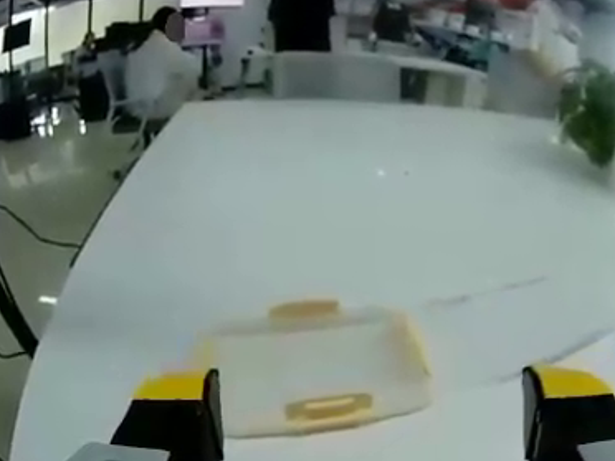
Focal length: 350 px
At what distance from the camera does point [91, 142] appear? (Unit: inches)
Estimated at 124.6 inches.
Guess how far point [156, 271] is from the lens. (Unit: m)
About 0.366 meters.
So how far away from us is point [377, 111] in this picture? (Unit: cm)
Roughly 101.3 centimeters from the viewpoint.
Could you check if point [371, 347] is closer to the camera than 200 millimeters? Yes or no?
no
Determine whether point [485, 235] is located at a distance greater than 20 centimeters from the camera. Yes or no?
yes
